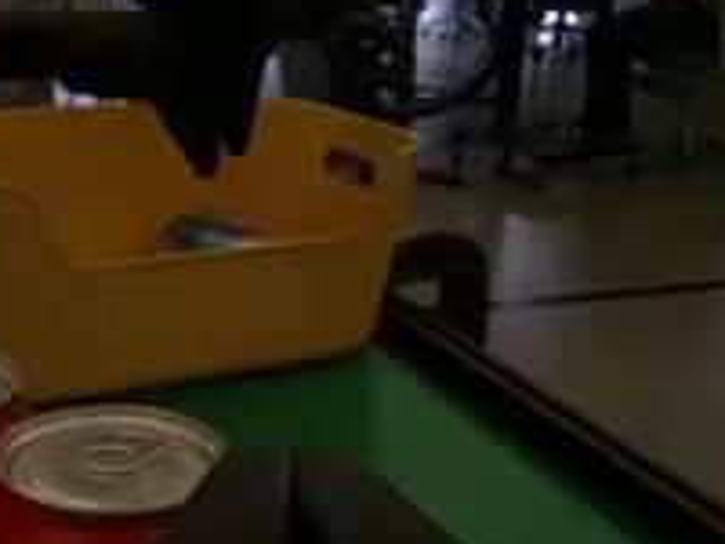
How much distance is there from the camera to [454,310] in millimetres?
782

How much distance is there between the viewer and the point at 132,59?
53.2 centimetres

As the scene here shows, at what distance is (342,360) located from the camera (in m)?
0.64

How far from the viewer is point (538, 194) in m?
4.65

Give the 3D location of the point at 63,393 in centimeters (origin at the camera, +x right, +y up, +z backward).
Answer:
(-14.0, -5.7, -53.9)

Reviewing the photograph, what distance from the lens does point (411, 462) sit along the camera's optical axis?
0.54 metres

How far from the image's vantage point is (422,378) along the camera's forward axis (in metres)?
0.63

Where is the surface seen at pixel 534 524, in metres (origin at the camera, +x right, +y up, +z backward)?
(0.066, -0.101, -0.494)

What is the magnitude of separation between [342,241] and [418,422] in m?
0.09

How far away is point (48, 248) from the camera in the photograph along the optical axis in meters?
0.50

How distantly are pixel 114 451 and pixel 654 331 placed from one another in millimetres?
3136

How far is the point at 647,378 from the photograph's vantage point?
297.5 centimetres

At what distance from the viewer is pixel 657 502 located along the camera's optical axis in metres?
0.51

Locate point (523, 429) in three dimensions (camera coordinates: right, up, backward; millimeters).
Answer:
(73, -74, -579)
